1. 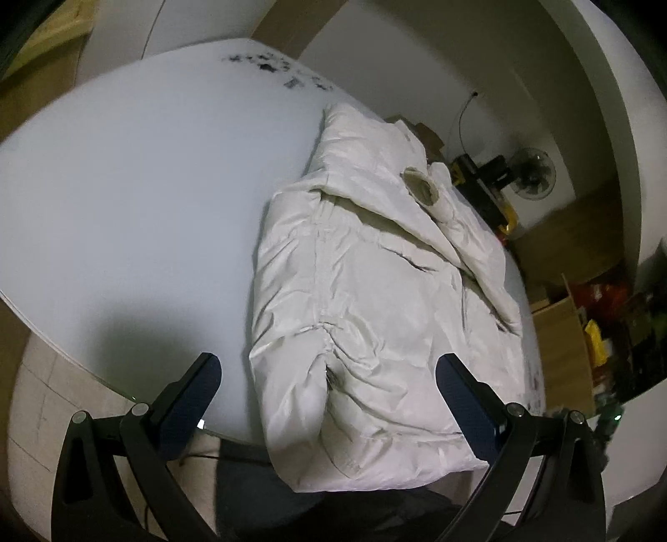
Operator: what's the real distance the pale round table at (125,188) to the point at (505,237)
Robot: approx. 244.8 cm
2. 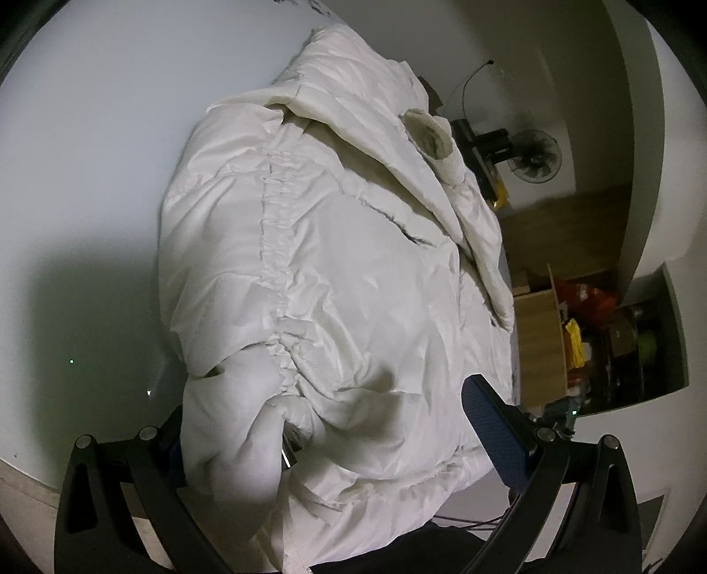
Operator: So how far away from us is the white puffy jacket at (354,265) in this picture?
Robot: approx. 15.0 cm
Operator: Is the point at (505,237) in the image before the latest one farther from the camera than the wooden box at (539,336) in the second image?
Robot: yes
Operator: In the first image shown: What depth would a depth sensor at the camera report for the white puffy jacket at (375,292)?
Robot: approx. 22.6 cm
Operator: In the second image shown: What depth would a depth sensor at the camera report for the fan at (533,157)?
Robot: approx. 144.4 cm
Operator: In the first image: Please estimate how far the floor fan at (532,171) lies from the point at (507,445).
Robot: approx. 220.6 cm
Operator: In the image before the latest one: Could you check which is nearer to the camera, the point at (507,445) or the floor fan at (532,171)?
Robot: the point at (507,445)
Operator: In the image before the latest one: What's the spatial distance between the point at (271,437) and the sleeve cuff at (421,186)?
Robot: approx. 38.3 cm
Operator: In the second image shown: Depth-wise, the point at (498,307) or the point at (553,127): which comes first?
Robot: the point at (498,307)
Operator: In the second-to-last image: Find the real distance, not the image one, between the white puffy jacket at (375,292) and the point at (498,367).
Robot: approx. 27.2 cm
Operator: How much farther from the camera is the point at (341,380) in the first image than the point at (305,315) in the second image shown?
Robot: 5.1 cm
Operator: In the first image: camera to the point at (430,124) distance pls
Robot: approx. 164.5 cm
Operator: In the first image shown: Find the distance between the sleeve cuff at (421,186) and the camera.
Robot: approx. 36.6 cm
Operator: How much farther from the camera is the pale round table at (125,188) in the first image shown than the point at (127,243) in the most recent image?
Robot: 6.4 cm
